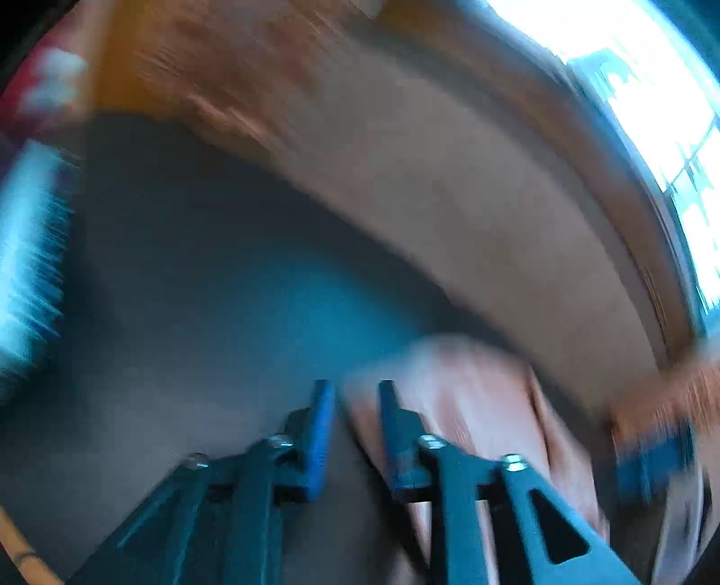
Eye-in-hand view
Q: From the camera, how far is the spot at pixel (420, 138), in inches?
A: 17.0in
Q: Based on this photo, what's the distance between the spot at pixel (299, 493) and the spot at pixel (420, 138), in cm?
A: 54.3cm
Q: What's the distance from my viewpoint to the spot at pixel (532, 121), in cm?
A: 32.9cm
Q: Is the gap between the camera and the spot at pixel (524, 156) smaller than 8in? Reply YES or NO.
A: NO
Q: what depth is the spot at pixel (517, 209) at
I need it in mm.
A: 434mm
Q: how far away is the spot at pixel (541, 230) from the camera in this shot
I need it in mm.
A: 434mm
